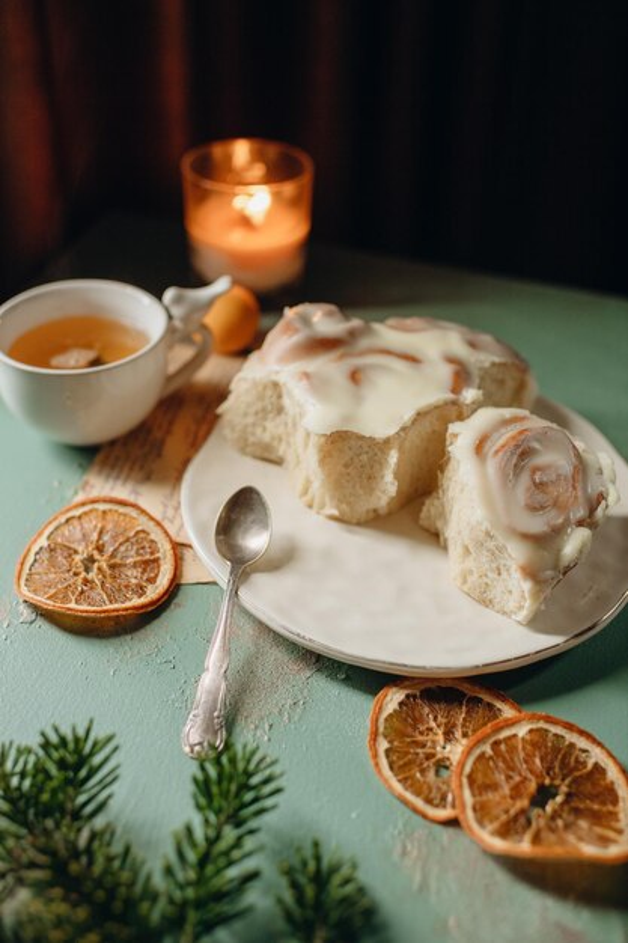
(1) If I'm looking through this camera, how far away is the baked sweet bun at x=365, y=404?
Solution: 57.9 centimeters.
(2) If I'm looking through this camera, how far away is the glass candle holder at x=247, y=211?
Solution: 71.9 centimeters.
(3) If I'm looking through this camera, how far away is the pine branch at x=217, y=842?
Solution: 46.5 centimeters.
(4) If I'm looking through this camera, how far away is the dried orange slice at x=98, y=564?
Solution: 56.1 centimeters.
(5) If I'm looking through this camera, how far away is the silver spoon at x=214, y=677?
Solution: 51.7 centimeters.
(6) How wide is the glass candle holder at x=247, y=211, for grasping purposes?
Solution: 6.8 centimeters.
